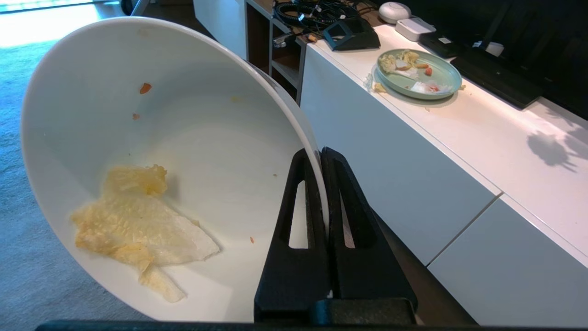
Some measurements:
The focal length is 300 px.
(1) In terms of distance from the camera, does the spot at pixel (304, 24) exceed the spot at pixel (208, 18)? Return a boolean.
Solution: False
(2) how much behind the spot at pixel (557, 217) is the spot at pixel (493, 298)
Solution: Roughly 4.1 in.
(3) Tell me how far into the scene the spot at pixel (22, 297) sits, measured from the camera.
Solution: Roughly 27.9 in.
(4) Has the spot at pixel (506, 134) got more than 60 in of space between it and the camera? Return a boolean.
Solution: False
